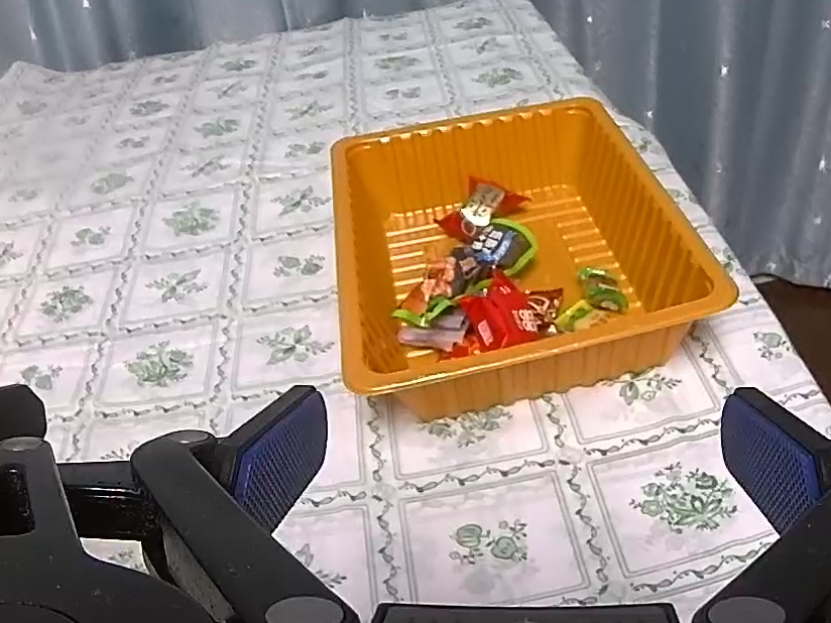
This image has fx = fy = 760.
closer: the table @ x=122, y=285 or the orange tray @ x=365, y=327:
the orange tray
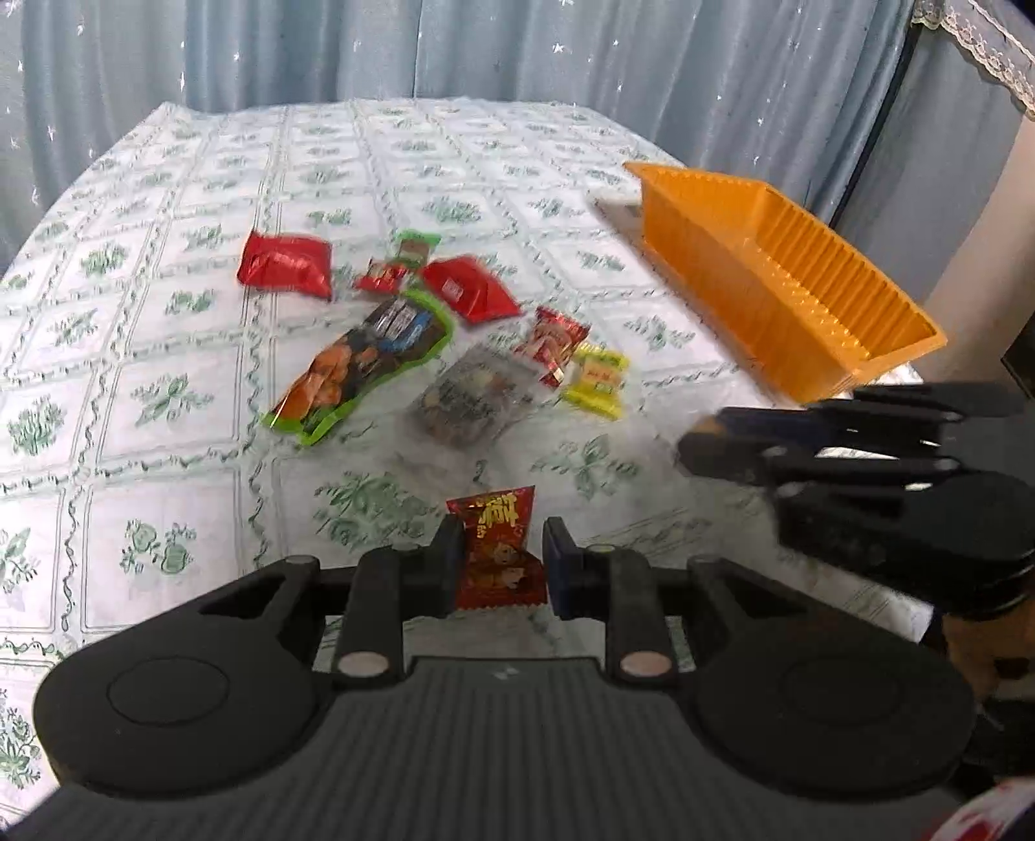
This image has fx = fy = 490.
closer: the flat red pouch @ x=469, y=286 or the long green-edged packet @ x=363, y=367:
the long green-edged packet
